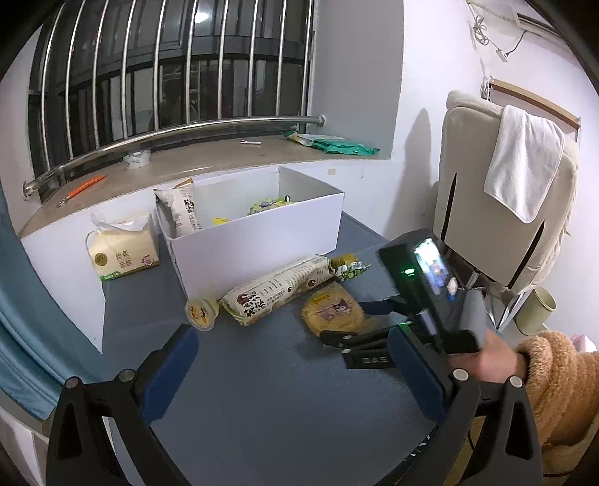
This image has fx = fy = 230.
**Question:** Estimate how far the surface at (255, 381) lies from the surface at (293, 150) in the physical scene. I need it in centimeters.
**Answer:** About 67.2 centimeters, straight-line.

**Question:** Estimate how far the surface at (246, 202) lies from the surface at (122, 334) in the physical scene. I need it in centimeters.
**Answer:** About 36.7 centimeters, straight-line.

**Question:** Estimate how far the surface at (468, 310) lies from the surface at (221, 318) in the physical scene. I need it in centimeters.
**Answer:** About 29.3 centimeters, straight-line.

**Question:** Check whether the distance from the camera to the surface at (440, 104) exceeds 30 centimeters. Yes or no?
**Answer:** yes

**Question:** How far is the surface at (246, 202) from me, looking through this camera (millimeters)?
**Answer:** 495 millimeters or so.

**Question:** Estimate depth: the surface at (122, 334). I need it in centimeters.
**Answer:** 25.1 centimeters.

